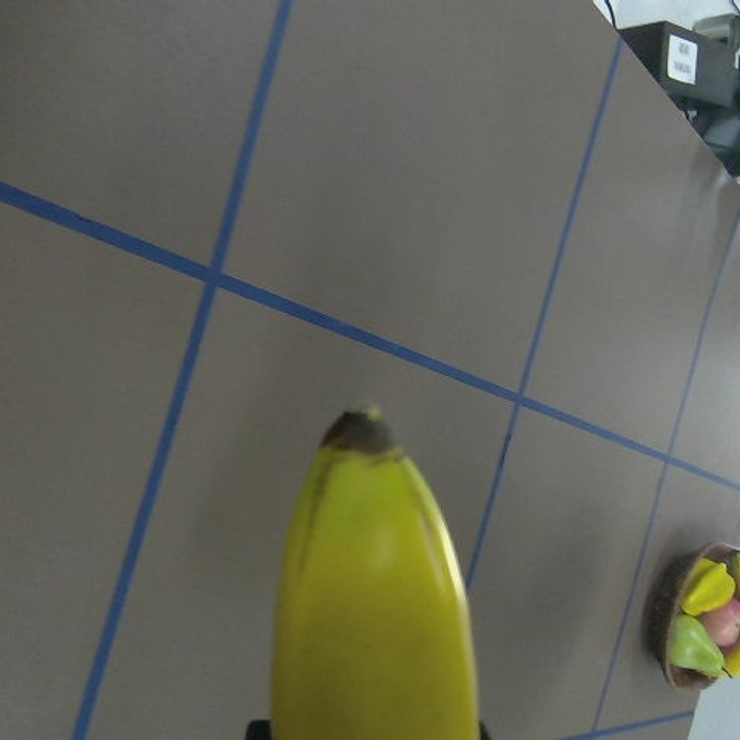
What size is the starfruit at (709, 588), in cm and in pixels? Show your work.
Physical span ≈ 8.2 cm
Edges: (699, 614), (721, 563)
Span in the image = √((721 - 699)² + (614 - 563)²) = 56 px
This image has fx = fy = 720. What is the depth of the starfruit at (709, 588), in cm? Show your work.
Distance from the camera = focal length × physical span / span in the image = 720 × 8.2 / 56 = 105.4 cm
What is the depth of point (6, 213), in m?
0.394
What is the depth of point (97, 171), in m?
0.423
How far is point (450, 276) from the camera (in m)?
0.646
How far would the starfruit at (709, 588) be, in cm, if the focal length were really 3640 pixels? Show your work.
Distance from the camera = focal length × physical span / span in the image = 3640 × 8.2 / 56 = 533.0 cm
